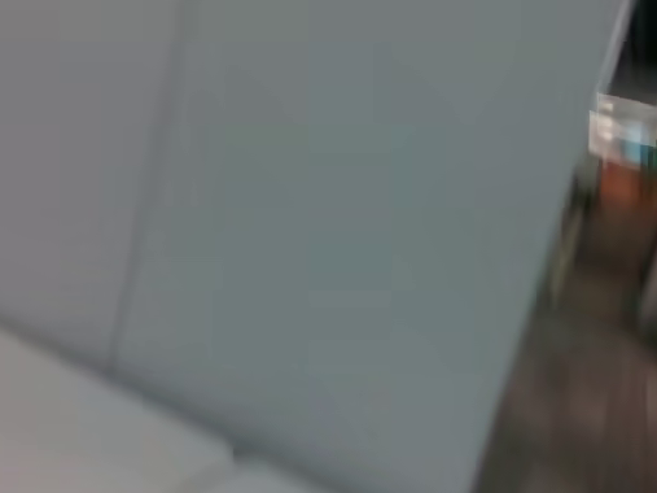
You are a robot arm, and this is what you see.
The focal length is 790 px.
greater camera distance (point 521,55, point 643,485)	point 643,485
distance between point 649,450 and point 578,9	117 inches
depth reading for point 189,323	31 inches
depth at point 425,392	28 inches
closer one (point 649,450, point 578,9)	point 578,9
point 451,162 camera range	26 inches
